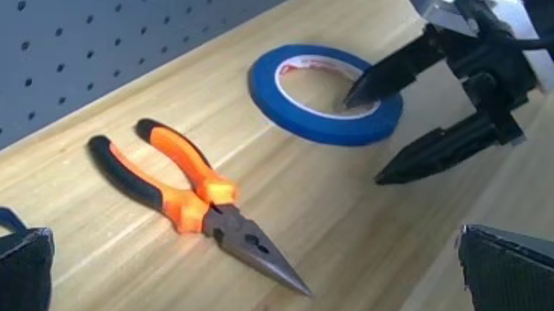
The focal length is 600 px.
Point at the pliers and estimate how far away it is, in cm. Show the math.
Location: (204, 208)
Opposite edges: (189, 232), (227, 179)
Size in pixels = √((227 - 189)² + (232 - 179)²) = 65 px
Physical size ≈ 3.8 cm
Depth = focal length · physical size / size in pixels = 600 · 3.8 / 65 = 35.1 cm
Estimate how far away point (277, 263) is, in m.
0.318
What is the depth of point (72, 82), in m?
0.386
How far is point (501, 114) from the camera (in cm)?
33.5
